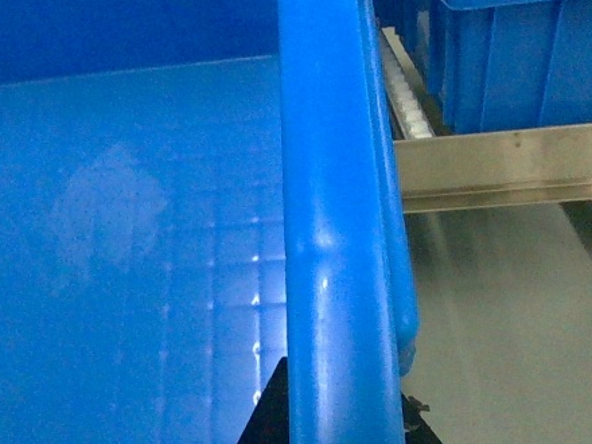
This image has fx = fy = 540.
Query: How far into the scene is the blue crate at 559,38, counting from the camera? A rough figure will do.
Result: ~581 millimeters
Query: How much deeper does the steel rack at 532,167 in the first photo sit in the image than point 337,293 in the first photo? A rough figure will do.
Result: ~591 millimeters
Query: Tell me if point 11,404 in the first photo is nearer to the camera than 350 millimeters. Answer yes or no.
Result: Yes
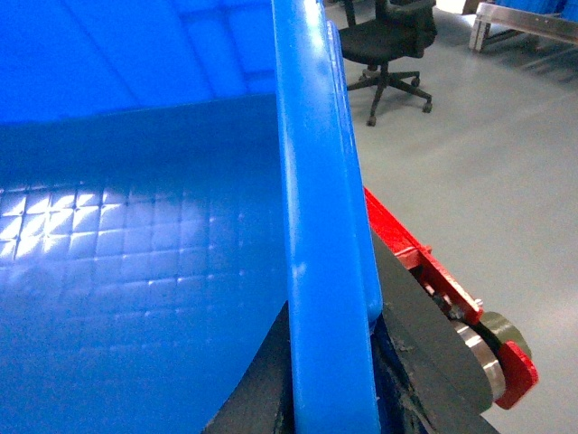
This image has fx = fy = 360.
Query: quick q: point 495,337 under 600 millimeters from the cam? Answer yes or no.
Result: Yes
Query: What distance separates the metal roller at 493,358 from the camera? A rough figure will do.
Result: ~388 millimeters
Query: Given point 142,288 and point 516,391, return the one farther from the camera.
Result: Point 516,391
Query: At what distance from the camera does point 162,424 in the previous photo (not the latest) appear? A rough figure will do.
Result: ~224 millimeters
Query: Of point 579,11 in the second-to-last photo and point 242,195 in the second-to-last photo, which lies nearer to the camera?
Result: Point 242,195 in the second-to-last photo
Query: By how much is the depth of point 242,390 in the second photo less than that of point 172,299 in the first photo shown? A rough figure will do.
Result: 188 millimeters
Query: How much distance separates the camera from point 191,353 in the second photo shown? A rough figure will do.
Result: ~220 millimeters
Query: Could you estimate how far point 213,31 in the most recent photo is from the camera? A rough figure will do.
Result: ~219 millimeters
